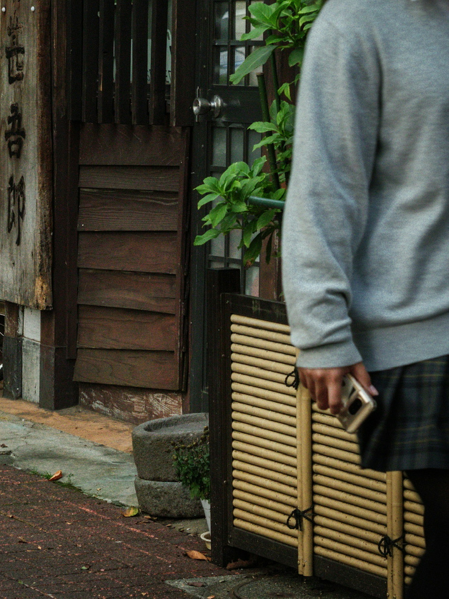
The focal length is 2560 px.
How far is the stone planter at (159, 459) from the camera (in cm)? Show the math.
Endpoints: (170, 416), (170, 517)
Physical size ~ 36.1 cm
Apparent size = 517 - 416 = 101 px
Distance from the camera = focal length * physical size / apparent size = 2560 * 36.1 / 101 = 915.0 cm
